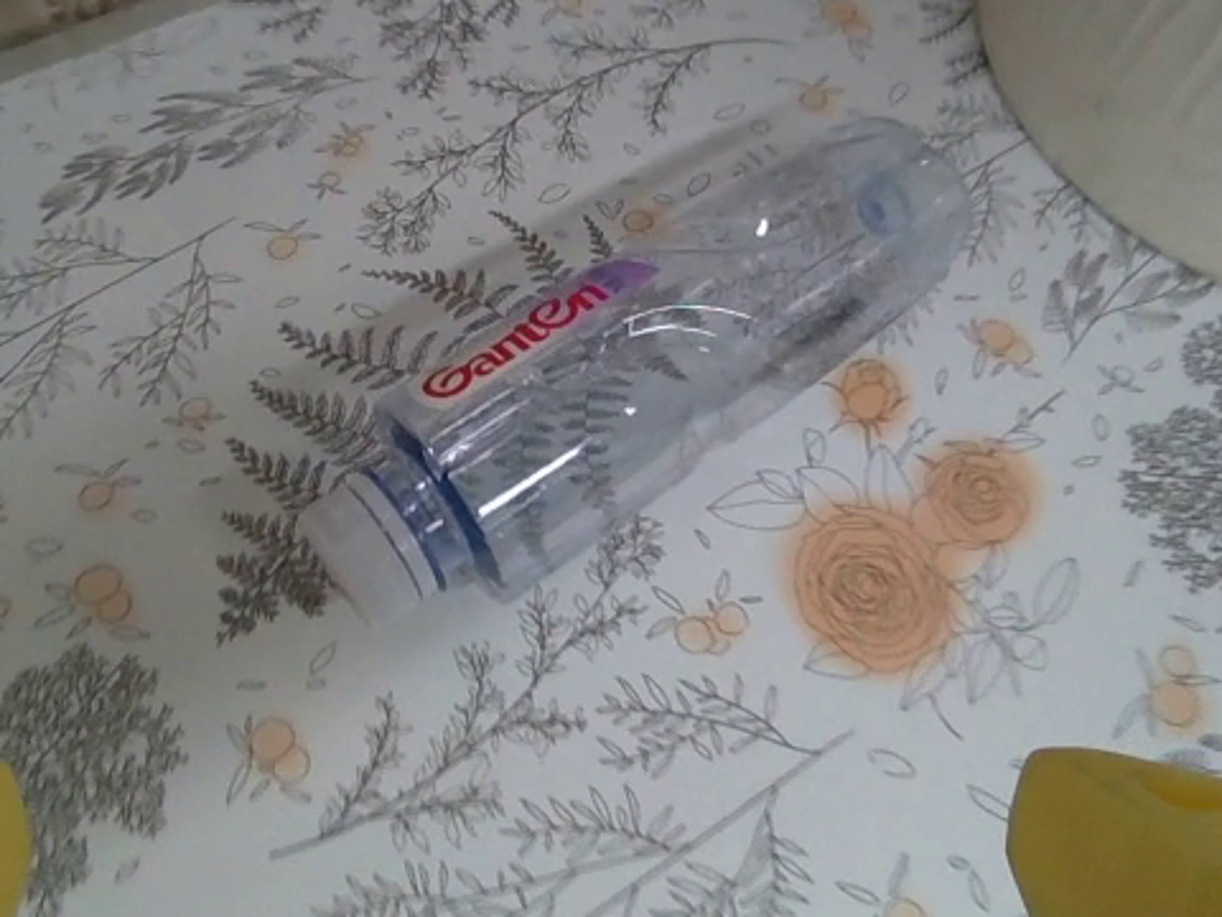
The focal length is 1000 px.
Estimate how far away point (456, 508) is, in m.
0.21
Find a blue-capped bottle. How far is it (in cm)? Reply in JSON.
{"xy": [581, 408], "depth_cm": 22.1}
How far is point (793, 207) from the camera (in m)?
0.24
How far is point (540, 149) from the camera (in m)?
0.31
